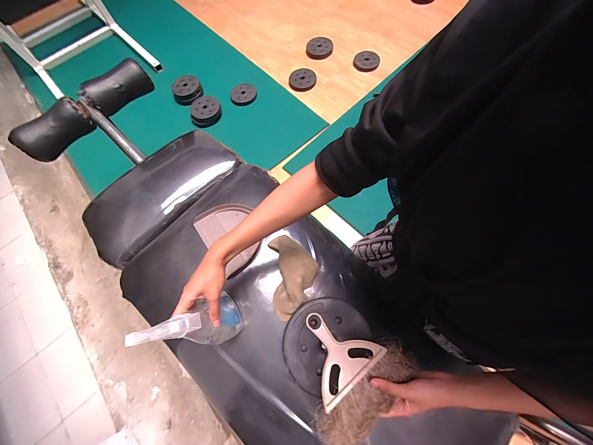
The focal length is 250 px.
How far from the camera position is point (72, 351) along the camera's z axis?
52.21 inches

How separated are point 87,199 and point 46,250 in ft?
1.033

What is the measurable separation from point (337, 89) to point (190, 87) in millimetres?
947

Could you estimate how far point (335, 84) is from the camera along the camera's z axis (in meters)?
1.614

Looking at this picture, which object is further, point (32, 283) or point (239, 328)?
point (32, 283)

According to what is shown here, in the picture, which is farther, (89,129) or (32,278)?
(32,278)

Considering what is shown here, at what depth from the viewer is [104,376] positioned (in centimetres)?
103.4

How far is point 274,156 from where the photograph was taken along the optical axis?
1.631 meters

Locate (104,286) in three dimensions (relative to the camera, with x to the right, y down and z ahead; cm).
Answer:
(-91.0, 30.2, 119.7)

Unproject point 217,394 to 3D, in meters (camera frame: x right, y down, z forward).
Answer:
(-0.164, 0.356, 0.523)

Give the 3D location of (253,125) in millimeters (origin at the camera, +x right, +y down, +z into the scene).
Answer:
(-276, -624, 1616)

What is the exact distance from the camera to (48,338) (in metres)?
1.361

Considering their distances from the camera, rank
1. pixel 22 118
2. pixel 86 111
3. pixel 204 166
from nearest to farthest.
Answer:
pixel 204 166 → pixel 86 111 → pixel 22 118

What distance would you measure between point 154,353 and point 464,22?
132.5 centimetres

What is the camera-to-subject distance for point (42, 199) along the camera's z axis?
1.400m

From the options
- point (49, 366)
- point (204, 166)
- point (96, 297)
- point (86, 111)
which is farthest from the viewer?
point (49, 366)

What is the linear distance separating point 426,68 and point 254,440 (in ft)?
2.147

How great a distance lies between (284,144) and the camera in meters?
1.649

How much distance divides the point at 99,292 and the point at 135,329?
279 mm

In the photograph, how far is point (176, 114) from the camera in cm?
172.9

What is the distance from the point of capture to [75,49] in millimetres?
1850

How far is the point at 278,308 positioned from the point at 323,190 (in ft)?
0.935

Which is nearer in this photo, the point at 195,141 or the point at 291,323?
the point at 291,323
